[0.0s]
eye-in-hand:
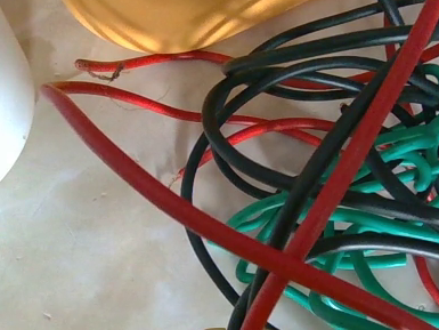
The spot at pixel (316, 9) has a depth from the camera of 7.1 in.
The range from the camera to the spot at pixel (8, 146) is 5.6 in.
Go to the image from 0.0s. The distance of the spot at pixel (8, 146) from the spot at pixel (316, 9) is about 4.9 in.
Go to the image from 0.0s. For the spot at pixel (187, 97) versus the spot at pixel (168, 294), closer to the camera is the spot at pixel (168, 294).
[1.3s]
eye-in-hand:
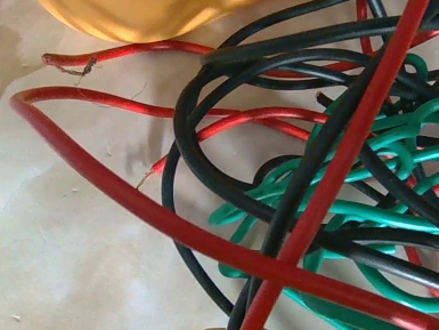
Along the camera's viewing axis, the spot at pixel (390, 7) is 7.0 in out.
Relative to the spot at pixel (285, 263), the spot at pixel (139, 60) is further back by 3.9 in.
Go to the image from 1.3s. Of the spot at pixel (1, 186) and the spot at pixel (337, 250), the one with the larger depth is the spot at pixel (1, 186).
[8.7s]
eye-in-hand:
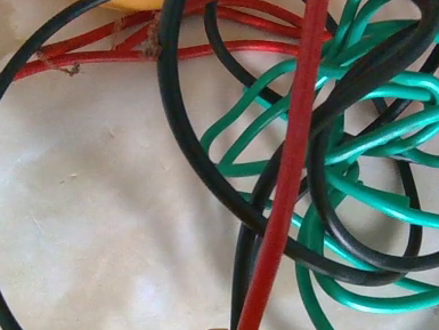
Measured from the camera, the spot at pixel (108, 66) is 5.6 in away.
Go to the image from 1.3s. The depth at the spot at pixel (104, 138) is 6.0 in.
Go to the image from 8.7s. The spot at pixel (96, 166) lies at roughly 5.1 in from the camera.
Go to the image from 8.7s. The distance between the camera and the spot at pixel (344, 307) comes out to 4.6 in.
